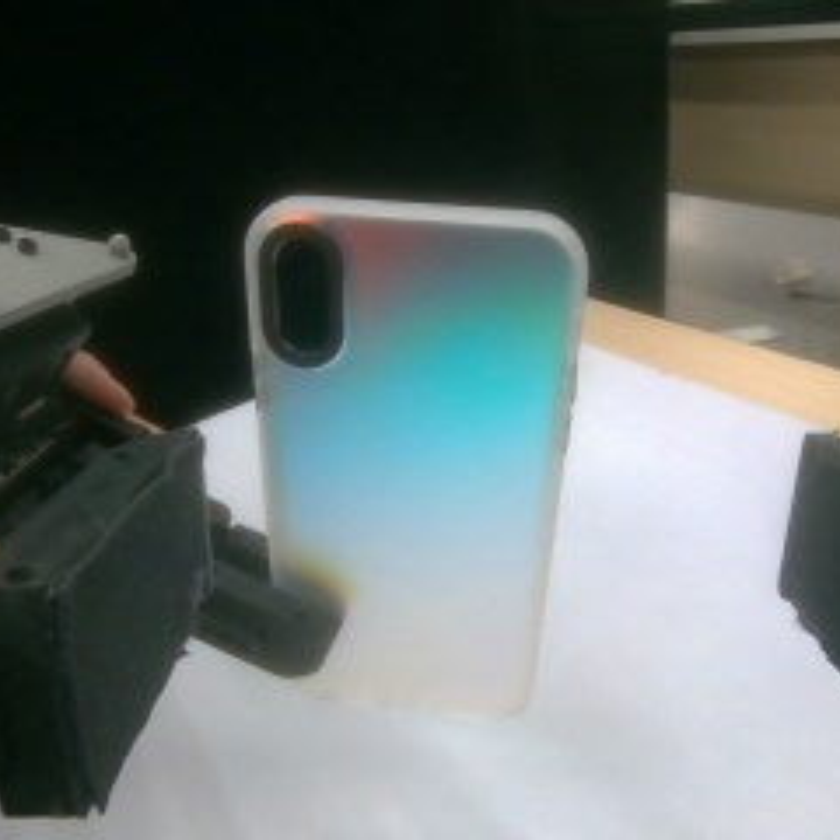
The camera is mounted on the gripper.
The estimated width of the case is 0.072 m.
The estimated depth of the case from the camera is 0.182 m.
